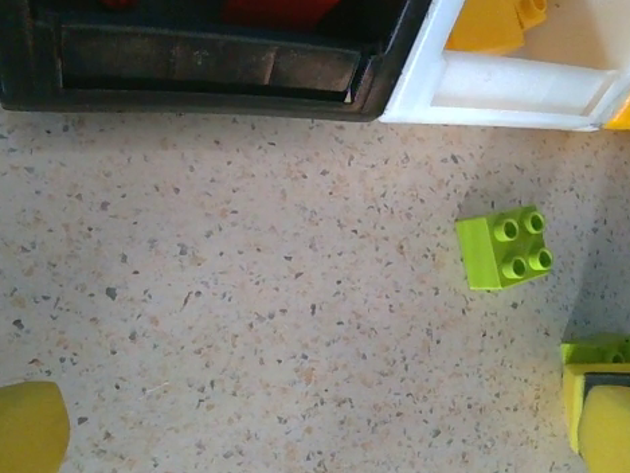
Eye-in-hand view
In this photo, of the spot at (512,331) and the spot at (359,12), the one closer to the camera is the spot at (359,12).
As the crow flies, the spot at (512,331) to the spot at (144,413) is 164 mm.
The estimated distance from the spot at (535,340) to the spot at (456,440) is 63 mm.
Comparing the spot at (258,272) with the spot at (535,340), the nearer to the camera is the spot at (258,272).
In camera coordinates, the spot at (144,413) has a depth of 172 mm.
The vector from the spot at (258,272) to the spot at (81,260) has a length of 60 mm.
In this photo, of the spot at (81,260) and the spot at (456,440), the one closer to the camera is the spot at (81,260).
